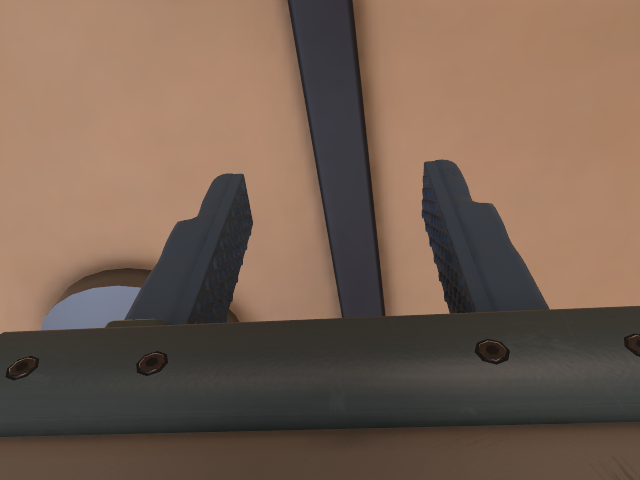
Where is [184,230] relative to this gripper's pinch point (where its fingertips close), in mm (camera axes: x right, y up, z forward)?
(-41, -13, -33)

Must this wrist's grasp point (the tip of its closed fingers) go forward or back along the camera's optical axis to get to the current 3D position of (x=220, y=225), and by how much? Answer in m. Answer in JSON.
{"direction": "back", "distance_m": 0.031}

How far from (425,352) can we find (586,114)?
22.3 cm

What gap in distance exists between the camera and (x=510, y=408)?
6.2cm

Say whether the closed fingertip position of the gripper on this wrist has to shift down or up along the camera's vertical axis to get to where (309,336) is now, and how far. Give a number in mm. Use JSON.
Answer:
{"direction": "down", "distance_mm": 31}

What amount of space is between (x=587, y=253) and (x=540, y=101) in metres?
0.104

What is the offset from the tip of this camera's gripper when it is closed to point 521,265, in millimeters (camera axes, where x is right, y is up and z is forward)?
(39, -21, -57)

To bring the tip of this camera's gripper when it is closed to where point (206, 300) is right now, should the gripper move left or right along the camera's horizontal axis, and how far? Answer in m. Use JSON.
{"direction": "left", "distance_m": 0.031}

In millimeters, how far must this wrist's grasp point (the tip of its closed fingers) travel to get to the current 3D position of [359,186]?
95

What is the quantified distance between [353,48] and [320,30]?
0.054ft

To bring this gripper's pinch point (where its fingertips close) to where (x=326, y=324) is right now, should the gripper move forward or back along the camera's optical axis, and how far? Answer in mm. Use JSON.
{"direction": "back", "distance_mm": 86}

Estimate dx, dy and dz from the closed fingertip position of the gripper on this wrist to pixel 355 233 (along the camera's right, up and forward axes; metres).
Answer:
(0.015, -0.012, 0.109)

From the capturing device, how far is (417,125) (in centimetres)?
24.9

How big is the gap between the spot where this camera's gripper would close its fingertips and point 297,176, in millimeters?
107

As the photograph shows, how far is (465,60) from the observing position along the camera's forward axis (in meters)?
0.230

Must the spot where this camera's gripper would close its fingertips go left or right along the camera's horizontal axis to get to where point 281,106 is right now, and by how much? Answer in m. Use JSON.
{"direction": "left", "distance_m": 0.024}

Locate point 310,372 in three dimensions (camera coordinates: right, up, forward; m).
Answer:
(-0.001, -0.019, 0.069)

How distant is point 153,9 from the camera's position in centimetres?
22.2

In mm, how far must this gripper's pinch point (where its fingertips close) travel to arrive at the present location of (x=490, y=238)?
62

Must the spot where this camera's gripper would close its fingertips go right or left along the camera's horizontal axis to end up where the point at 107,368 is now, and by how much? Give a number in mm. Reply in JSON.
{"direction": "left", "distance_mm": 37}
